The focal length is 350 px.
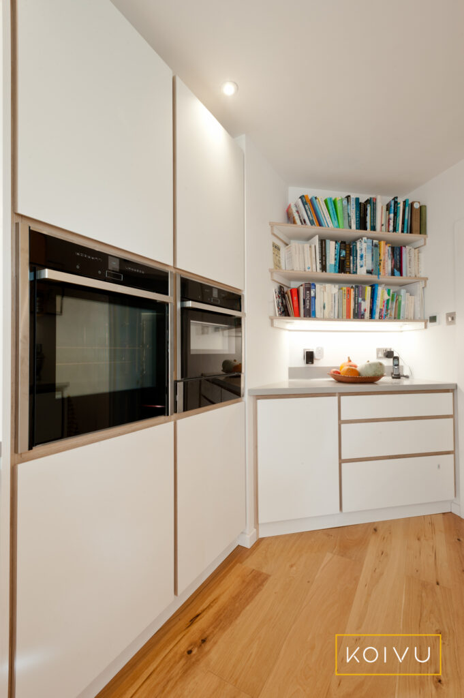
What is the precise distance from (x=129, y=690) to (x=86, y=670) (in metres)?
0.23

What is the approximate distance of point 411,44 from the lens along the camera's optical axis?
5.08 feet

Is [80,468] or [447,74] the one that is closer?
[80,468]

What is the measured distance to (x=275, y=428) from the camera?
2.14 meters

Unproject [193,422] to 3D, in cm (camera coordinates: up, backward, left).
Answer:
(-33, -160, 18)

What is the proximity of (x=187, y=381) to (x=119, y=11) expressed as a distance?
1464 mm

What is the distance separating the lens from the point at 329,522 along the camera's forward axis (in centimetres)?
231

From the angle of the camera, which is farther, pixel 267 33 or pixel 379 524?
pixel 379 524

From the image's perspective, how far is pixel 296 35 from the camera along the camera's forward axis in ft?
4.90

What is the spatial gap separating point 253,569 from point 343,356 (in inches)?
69.8

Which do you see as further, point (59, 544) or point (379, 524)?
point (379, 524)

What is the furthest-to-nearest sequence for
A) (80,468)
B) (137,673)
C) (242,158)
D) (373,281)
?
(373,281) > (242,158) > (137,673) > (80,468)

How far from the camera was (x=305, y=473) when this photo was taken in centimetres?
220

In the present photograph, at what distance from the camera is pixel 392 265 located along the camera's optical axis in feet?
9.13

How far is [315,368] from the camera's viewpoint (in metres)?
2.88

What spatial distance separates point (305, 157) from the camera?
2.41 meters

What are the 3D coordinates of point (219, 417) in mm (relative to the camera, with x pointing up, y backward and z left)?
(-351, -1805, 63)

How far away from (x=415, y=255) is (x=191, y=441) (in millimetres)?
2378

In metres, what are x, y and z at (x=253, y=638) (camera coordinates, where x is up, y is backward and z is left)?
(-1.15, -1.40, -0.08)

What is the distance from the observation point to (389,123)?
207 centimetres

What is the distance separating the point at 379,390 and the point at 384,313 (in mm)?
686

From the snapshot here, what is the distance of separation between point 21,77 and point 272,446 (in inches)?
76.7

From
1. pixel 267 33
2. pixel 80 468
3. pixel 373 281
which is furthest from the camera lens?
pixel 373 281
